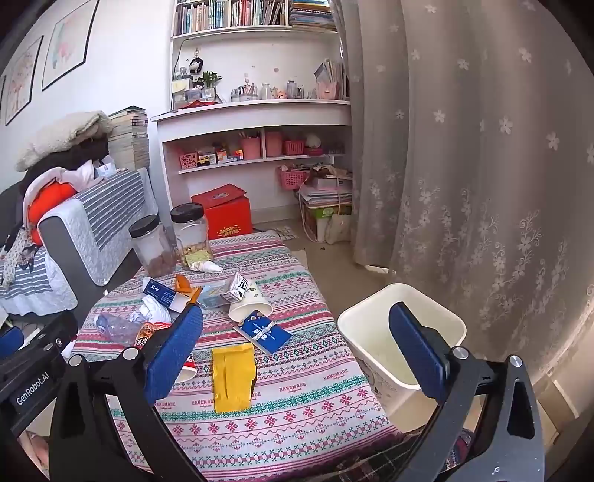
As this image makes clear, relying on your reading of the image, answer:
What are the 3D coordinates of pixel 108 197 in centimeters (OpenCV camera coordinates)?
(-74.1, -17.6, 66.0)

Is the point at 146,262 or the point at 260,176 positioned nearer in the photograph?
the point at 146,262

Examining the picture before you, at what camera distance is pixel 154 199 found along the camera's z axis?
1.110 meters

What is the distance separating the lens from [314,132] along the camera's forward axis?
1.189 metres

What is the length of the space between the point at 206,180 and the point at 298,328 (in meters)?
1.174

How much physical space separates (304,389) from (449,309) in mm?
488

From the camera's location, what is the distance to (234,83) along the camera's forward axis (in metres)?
1.067

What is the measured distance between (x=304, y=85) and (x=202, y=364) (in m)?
1.477

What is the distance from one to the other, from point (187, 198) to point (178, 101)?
22.95 inches

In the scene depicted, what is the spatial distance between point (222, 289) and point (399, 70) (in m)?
0.858

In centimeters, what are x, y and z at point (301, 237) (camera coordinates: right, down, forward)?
(2.4, -2.7, 130.6)

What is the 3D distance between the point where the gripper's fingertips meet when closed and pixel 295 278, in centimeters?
42.1

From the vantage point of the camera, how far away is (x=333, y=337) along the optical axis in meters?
0.386

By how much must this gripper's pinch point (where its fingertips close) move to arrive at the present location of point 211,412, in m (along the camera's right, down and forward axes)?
(-0.128, 0.217, 0.122)

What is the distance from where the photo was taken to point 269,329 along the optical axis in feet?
1.272

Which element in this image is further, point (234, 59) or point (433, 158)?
point (234, 59)

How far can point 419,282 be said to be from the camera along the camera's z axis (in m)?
0.707

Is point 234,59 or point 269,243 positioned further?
point 234,59

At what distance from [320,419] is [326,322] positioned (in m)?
0.198

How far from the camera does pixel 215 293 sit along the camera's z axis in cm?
42.1

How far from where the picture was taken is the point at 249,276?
0.562 meters

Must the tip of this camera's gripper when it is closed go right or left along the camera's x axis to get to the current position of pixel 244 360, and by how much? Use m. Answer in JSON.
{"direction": "left", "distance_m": 0.087}

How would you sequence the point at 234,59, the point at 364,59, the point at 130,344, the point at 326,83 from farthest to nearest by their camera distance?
the point at 234,59 → the point at 326,83 → the point at 364,59 → the point at 130,344

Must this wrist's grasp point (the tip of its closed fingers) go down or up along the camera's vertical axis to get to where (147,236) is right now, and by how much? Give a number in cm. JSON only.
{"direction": "up", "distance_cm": 5.0}

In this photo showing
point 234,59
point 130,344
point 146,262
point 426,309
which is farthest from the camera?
point 234,59

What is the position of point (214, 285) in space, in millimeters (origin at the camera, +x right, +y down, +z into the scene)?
(-177, 93, 463)

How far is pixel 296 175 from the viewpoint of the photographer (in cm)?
127.4
